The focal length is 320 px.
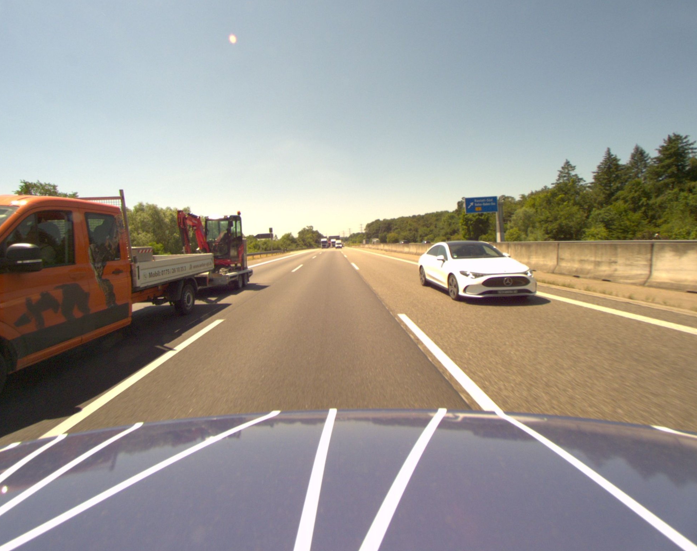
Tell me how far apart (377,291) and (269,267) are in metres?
14.0

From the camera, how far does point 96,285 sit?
14.5 ft

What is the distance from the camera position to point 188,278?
23.6ft

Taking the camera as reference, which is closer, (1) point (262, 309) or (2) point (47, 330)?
(2) point (47, 330)

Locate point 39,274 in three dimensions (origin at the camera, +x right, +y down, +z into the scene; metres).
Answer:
(-3.34, -0.01, 3.34)

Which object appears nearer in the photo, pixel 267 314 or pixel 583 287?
pixel 267 314

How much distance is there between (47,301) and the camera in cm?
367

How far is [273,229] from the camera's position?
58275mm

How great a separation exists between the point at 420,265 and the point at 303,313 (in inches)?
207

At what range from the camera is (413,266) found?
12149 mm

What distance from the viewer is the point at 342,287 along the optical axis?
39.9 feet

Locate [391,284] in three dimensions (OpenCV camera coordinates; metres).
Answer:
(1.55, 0.31, 12.32)

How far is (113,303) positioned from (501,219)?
61.3m

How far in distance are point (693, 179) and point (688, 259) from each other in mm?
77949

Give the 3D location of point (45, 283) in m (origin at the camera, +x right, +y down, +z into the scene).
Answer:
(-3.41, 0.09, 3.49)

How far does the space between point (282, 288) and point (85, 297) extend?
7761 millimetres

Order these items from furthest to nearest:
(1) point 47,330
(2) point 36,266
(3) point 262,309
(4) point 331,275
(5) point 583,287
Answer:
(4) point 331,275 → (5) point 583,287 → (3) point 262,309 → (1) point 47,330 → (2) point 36,266

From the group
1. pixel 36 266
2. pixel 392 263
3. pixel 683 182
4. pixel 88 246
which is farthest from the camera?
pixel 683 182

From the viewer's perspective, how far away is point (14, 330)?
3.31 meters

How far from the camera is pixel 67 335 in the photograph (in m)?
3.98

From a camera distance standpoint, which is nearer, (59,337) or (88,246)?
(59,337)

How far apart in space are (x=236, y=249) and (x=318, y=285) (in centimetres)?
337

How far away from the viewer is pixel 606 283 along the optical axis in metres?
10.1
